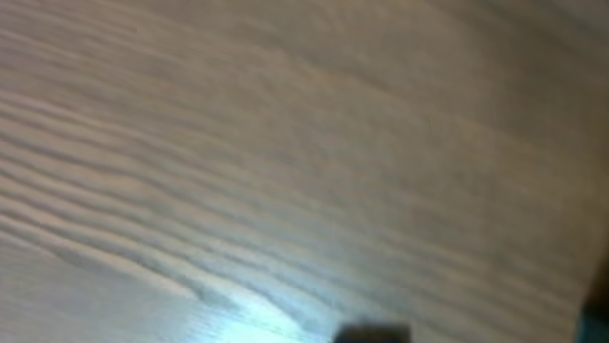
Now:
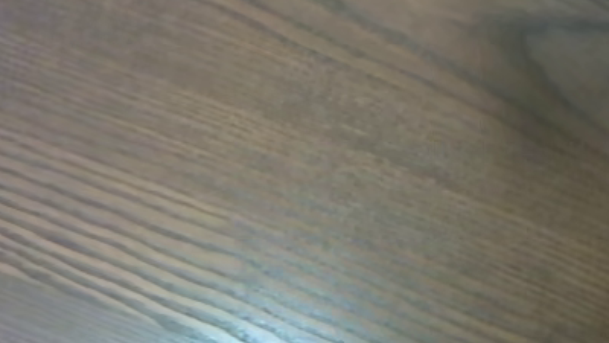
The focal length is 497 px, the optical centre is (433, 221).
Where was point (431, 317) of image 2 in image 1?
[364, 237]
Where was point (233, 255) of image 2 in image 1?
[133, 176]
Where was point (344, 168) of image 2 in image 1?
[253, 69]
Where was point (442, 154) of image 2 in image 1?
[367, 48]
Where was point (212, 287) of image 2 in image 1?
[113, 213]
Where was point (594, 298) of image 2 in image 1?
[549, 208]
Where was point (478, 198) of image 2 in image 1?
[413, 99]
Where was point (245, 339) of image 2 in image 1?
[157, 268]
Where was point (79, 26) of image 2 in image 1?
out of view
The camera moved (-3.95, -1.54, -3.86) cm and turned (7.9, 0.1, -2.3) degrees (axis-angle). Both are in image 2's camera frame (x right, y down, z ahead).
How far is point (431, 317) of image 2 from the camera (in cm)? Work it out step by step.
Same point in image 1: (364, 237)
Lens distortion: small
With the camera's turn undone = (364, 237) rotated by (-7.9, -0.1, 2.3) degrees = (360, 303)
Parallax in x = 360 − 431 = -71 px
Pixels from centre = 360 − 433 = -73 px
Depth = (focal length × move right − pixels from centre × move ahead) ÷ parallax = (497 × (-3.95) − (-73) × (-3.86)) ÷ (-71) = (-1963.15 − 281.78) ÷ (-71) = -2244.93 ÷ (-71) = 31.6 cm
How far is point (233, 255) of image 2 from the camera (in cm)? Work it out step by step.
Same point in image 1: (133, 176)
Lens distortion: small
With the camera's turn undone = (133, 176) rotated by (-7.9, -0.1, 2.3) degrees = (134, 233)
Parallax in x = 134 − 233 = -99 px
Pixels from centre = 134 − 433 = -299 px
Depth = (focal length × move right − pixels from centre × move ahead) ÷ parallax = (497 × (-3.95) − (-299) × (-3.86)) ÷ (-99) = (-1963.15 − 1154.14) ÷ (-99) = -3117.29 ÷ (-99) = 31.5 cm
